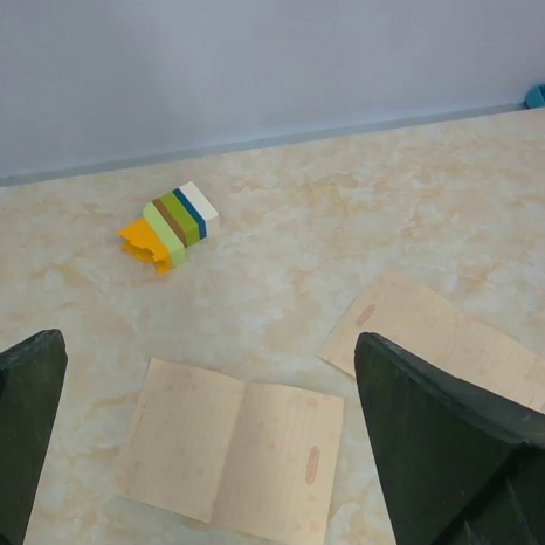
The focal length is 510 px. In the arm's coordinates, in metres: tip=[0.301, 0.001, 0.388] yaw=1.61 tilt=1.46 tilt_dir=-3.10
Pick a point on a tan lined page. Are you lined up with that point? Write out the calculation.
Tan lined page: at (275, 488)
Spot straight below the gripper: (236, 529)
Gap right in the image ≈ 0.036 m
Gap up in the image ≈ 0.032 m
Image right, in the arm's axes = (cos(yaw), sin(yaw)) = (cos(1.61), sin(1.61)) = (-0.039, 0.999)
Image up, in the arm's axes = (-sin(yaw), cos(yaw)) = (-0.999, -0.039)
Move = gap right × image right + gap up × image up = 0.036 × (-0.039, 0.999) + 0.032 × (-0.999, -0.039) = (-0.033, 0.035) m
Goal = tip + move = (0.301, 0.001) + (-0.033, 0.035) = (0.268, 0.036) m
Distance to move = √((-0.033)² + 0.035²) = 0.048 m
Lined up (within 0.02 m)? 0.048 ≥ 0.02, so no
